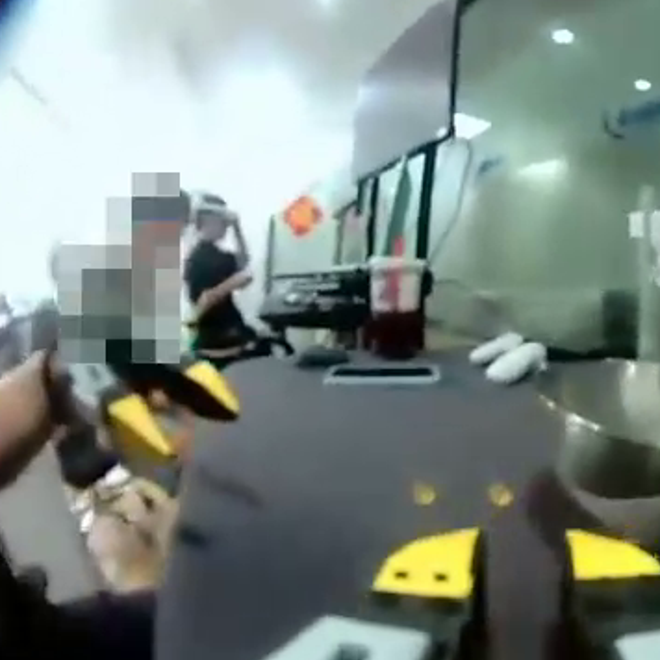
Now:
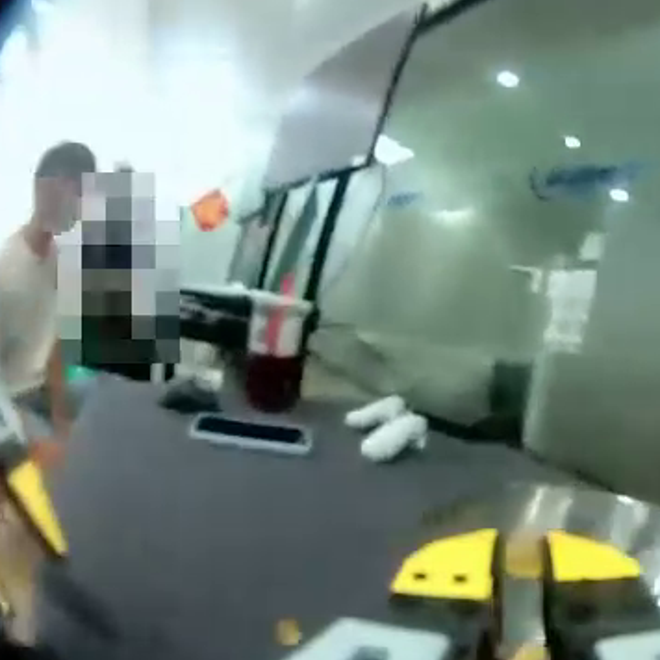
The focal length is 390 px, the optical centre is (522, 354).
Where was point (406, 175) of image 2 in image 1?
[490, 141]
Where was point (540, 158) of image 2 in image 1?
[612, 103]
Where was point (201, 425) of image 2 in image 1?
[335, 373]
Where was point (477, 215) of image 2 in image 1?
[563, 165]
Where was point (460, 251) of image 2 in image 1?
[554, 200]
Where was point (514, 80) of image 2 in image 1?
[569, 36]
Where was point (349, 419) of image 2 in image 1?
[473, 356]
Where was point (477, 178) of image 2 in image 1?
[557, 132]
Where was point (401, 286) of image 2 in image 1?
[505, 241]
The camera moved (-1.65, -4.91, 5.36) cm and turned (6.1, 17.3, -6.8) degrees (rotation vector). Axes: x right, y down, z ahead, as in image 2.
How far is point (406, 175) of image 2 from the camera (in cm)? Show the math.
In image 1: (490, 141)
Lens distortion: too large to triangulate
Depth by eye ≈ 109.3 cm
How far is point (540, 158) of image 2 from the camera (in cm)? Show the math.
In image 1: (612, 103)
Lens distortion: too large to triangulate
Depth by eye ≈ 76.8 cm
